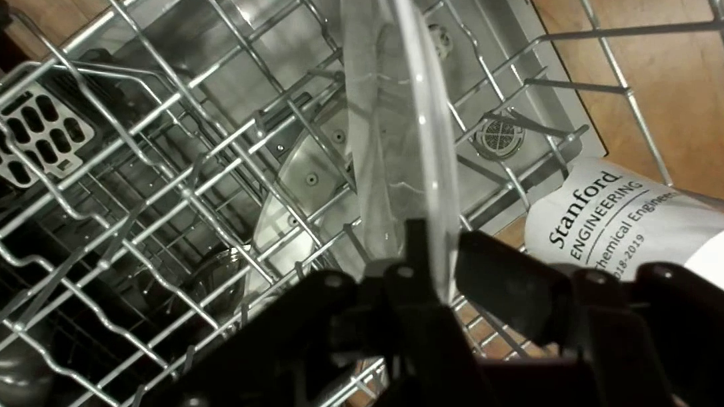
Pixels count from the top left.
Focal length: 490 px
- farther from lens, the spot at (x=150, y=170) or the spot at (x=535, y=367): The spot at (x=150, y=170).
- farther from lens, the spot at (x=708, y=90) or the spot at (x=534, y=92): The spot at (x=708, y=90).
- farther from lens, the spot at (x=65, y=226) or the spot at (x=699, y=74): The spot at (x=699, y=74).
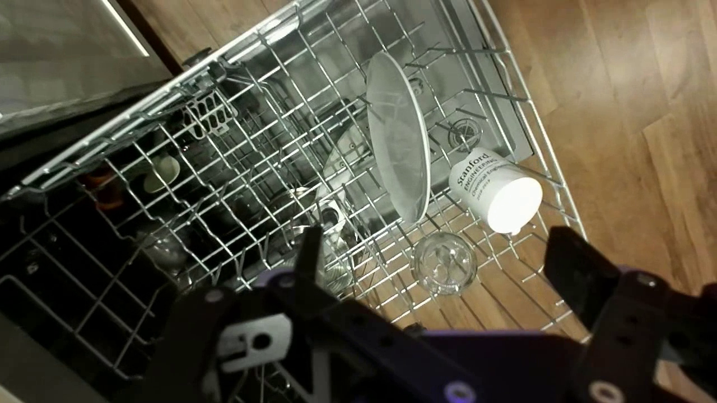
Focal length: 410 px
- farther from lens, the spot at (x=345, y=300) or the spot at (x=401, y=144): The spot at (x=401, y=144).
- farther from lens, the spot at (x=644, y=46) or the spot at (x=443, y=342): The spot at (x=644, y=46).
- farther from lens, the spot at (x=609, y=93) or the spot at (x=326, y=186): The spot at (x=609, y=93).
